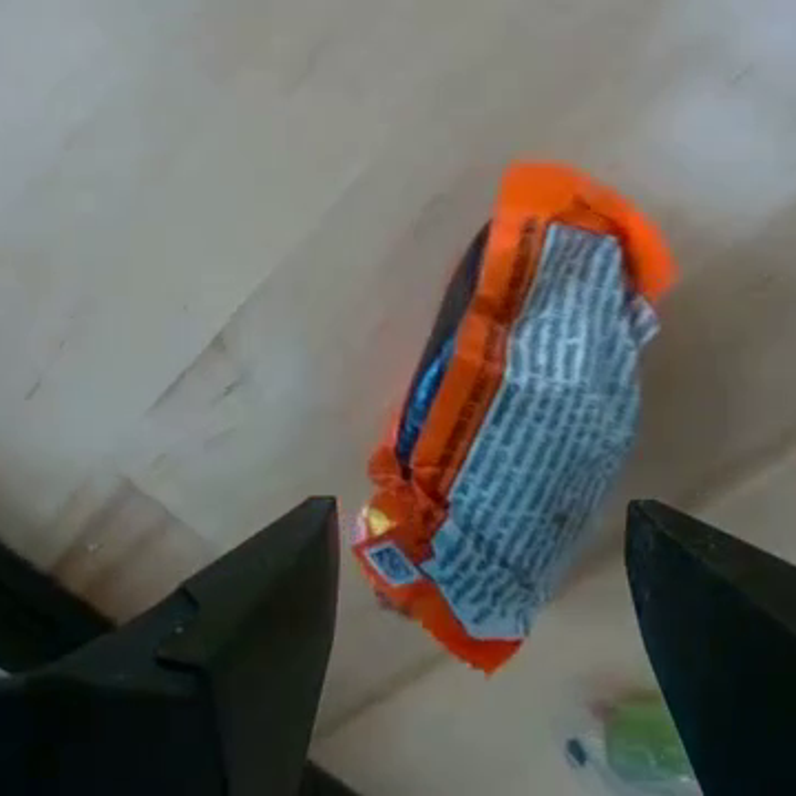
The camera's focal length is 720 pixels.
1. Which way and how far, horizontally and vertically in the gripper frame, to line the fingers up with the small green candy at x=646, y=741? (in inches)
1.5 inches right; 2.4 inches down
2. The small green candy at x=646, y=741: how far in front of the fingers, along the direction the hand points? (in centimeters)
1.9 centimeters
